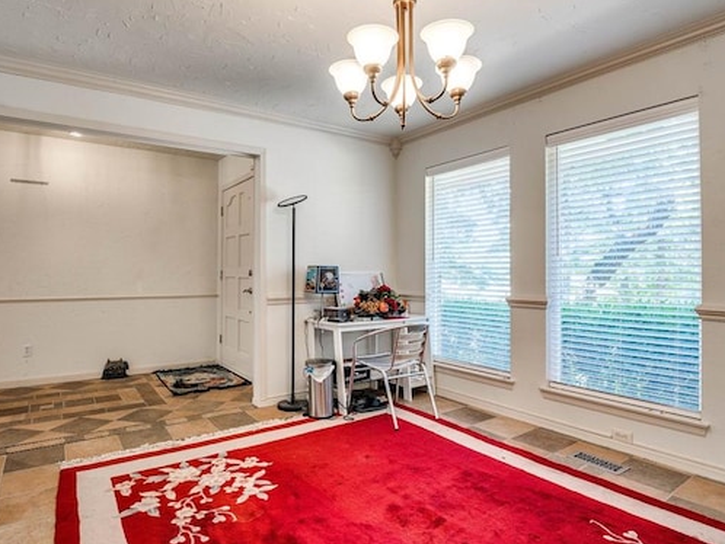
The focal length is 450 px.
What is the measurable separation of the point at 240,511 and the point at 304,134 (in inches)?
125

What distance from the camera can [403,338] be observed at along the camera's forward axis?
11.6 ft

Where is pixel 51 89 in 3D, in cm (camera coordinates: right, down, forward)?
(-216, -127, 303)

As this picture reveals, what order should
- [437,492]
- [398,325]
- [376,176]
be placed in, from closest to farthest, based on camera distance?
1. [437,492]
2. [398,325]
3. [376,176]

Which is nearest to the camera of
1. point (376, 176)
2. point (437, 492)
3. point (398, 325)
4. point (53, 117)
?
point (437, 492)

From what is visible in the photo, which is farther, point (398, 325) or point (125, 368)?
point (125, 368)

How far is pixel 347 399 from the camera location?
3.82 metres

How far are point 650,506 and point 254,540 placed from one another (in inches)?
76.5

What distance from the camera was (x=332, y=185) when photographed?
14.5 ft

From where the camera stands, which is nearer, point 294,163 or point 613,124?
point 613,124

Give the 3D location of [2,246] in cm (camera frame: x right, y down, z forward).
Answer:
(-371, -26, 450)

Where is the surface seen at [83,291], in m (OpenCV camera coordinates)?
(-3.10, 0.22, 4.90)

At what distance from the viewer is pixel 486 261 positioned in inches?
157

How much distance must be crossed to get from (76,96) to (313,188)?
2.02m

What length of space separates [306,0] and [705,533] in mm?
3180

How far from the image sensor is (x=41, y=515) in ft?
7.11

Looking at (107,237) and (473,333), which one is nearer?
(473,333)

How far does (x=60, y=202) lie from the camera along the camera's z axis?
479 cm

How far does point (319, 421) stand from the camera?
3601 mm

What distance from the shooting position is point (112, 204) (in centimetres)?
509

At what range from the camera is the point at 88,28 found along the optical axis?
8.33ft

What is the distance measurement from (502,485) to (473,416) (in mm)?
1188

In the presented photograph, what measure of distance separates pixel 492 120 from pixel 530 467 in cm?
270
